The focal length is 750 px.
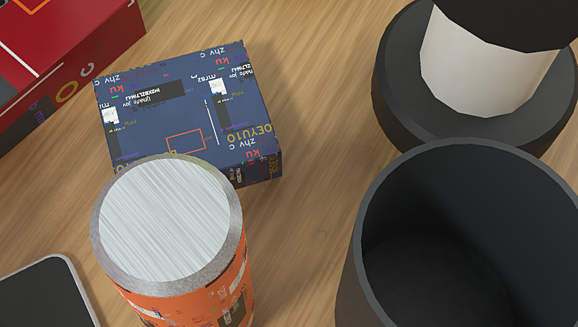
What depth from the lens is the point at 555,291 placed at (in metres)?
0.316

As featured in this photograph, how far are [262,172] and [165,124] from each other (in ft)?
0.186

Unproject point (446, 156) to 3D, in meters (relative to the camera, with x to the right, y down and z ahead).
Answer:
(0.064, -0.003, 0.306)

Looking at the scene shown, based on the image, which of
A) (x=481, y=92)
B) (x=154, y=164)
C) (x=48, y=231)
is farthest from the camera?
(x=48, y=231)

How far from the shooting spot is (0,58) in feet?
1.301

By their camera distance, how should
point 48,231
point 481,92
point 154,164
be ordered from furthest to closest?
point 48,231
point 481,92
point 154,164

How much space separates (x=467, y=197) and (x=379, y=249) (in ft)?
0.214

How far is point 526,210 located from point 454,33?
0.283 feet

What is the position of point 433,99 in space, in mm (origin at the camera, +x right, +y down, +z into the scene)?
(75, -34, 391)

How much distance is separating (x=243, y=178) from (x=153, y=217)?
0.141 meters

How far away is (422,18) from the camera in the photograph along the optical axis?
0.412 meters

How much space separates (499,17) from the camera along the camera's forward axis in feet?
0.958

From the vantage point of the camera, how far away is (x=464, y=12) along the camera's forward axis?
30.4cm

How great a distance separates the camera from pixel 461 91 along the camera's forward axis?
1.221ft

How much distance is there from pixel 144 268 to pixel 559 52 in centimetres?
26.4

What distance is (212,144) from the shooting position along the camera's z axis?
0.384m

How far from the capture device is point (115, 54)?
1.432 feet

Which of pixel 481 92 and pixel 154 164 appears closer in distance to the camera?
pixel 154 164

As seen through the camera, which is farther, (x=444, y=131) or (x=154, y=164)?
(x=444, y=131)

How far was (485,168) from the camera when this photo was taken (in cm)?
31.3

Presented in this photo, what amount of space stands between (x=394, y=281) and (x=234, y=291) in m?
0.121

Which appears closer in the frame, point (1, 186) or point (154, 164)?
point (154, 164)

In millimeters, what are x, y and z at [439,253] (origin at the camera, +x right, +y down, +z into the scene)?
(78, 47, 389)
